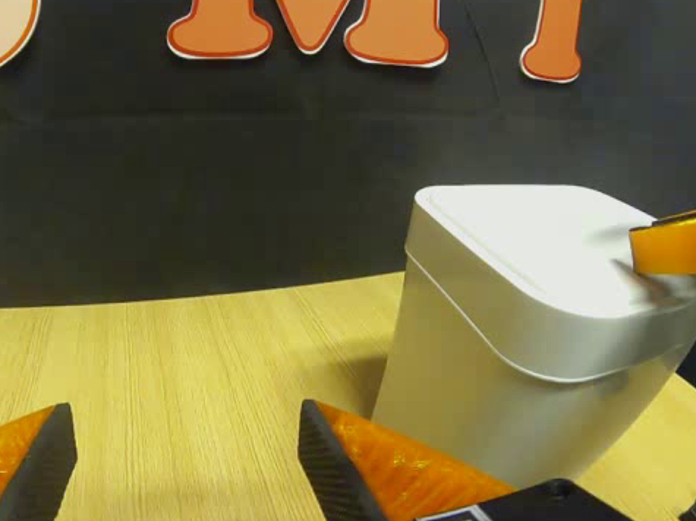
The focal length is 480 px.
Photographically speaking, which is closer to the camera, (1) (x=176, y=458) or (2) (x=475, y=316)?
(2) (x=475, y=316)

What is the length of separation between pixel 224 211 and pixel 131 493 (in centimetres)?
40.0

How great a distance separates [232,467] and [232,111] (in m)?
0.441

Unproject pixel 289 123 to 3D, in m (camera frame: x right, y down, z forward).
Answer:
(-0.066, -0.189, 0.548)

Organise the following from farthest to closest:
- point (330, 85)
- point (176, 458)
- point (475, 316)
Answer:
point (330, 85), point (176, 458), point (475, 316)

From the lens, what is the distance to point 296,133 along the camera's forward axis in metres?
0.561

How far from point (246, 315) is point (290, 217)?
16.7 centimetres

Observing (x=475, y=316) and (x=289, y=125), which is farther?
(x=289, y=125)

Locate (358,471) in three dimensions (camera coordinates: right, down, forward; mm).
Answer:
(7, 61, 111)

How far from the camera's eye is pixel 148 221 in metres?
0.545

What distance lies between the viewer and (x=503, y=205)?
419 mm

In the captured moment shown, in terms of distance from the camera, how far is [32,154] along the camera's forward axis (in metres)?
0.424

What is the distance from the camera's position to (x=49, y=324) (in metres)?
0.538

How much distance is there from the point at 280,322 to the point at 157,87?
386 millimetres

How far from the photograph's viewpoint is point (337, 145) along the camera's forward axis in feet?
1.952

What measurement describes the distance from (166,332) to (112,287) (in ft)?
0.352

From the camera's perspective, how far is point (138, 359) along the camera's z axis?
1.724 feet

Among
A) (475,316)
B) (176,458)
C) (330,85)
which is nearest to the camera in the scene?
(475,316)

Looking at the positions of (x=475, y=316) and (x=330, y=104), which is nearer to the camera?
(x=475, y=316)

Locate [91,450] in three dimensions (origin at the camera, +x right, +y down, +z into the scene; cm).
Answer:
(-23.4, 22.6, 38.4)

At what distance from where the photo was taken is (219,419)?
1.554 ft

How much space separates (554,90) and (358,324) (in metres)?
0.540

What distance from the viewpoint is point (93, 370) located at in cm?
48.9
